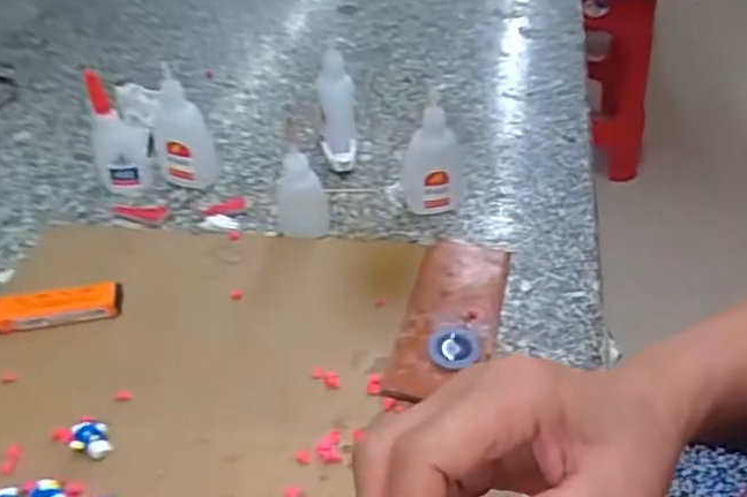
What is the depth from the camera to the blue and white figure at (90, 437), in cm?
33.5
